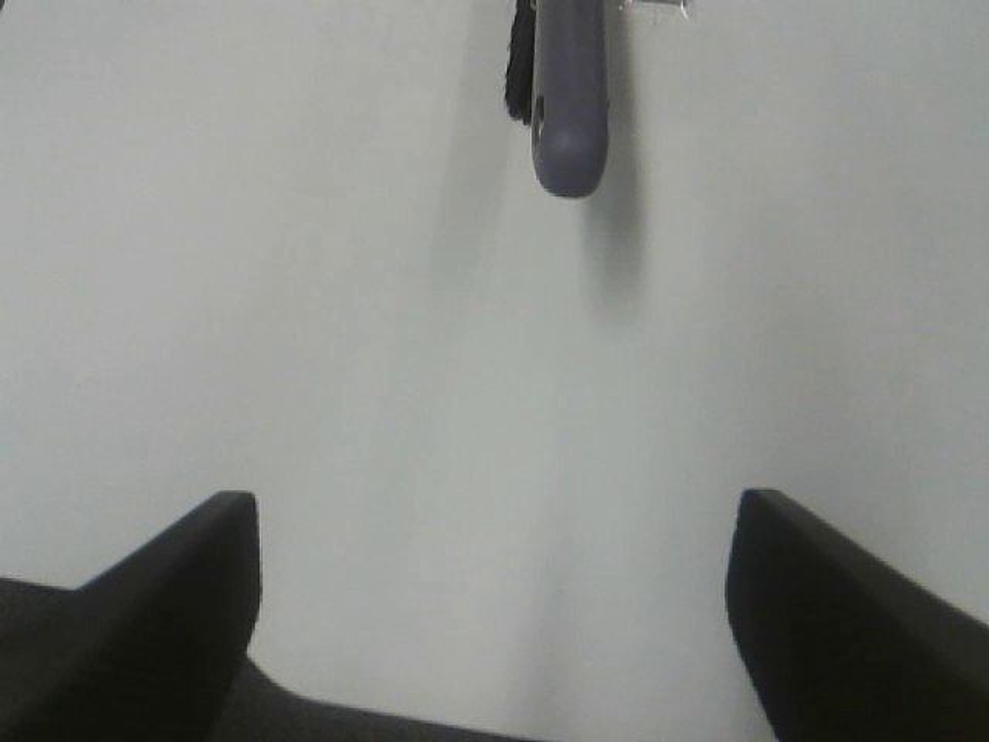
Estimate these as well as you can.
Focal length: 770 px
Query: What vertical correction in the tool frame aligns the tool tip with the brush handle at (572,68)? I need it in inches. Answer in JSON. Count down as positive.
Result: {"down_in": -2.6}
Query: Looking at the gripper, is the brush handle at (572,68) off to its left or its right? Answer in JSON.
Result: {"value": "right"}
Query: What is the projected distance from the fingertips to the brush handle at (572,68) along the approach direction? I need it in inches. Answer in JSON.
Result: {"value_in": 7.2}
